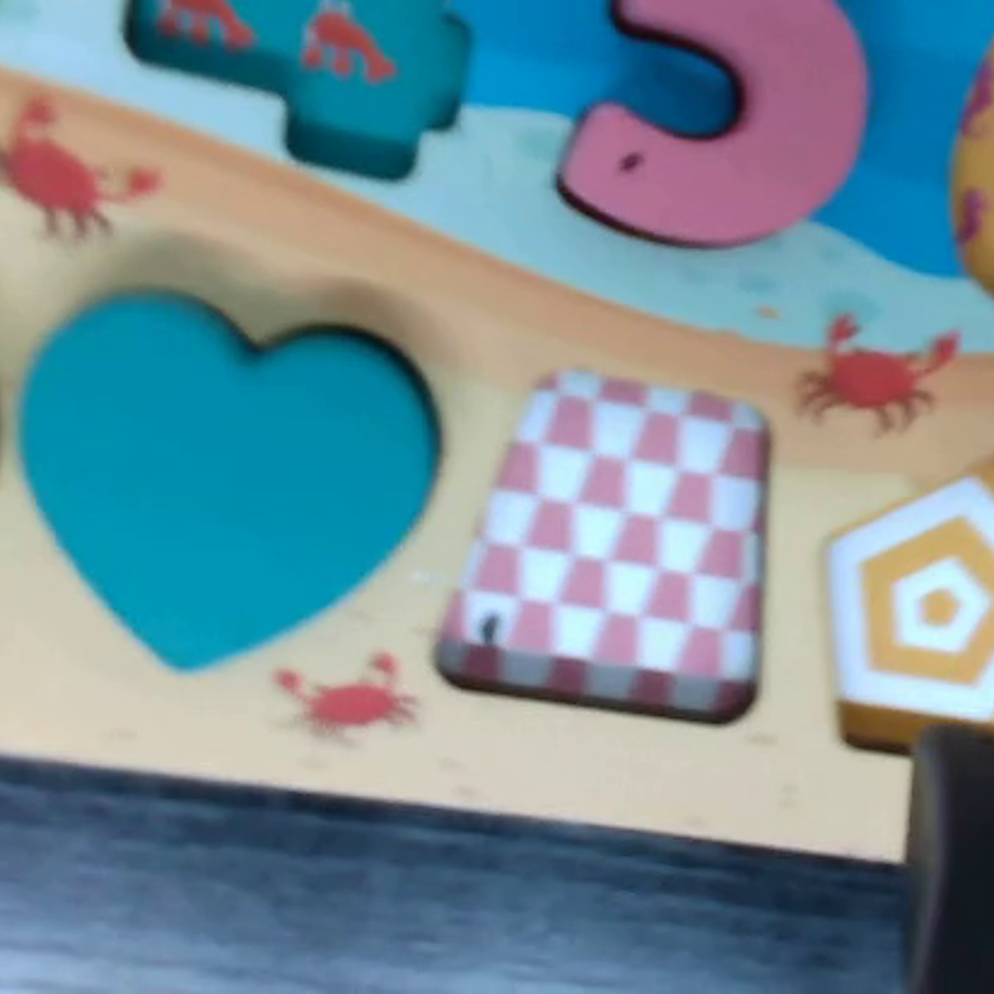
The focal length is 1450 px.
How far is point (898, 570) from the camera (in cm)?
15.7
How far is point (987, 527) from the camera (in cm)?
15.8
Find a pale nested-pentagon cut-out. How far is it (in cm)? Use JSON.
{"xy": [983, 601], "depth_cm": 16.0}
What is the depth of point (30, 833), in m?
0.149
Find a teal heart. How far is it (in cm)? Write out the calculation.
Location: (223, 481)
Edge pixels: (68, 551), (379, 344)
Size in pixels = sqrt((379 - 68)^2 + (551 - 344)^2) = 374 px
True size ≈ 3.4 cm
Distance = focal length * true size / size in pixels = 1450 * 3.4 / 374 = 13.2 cm
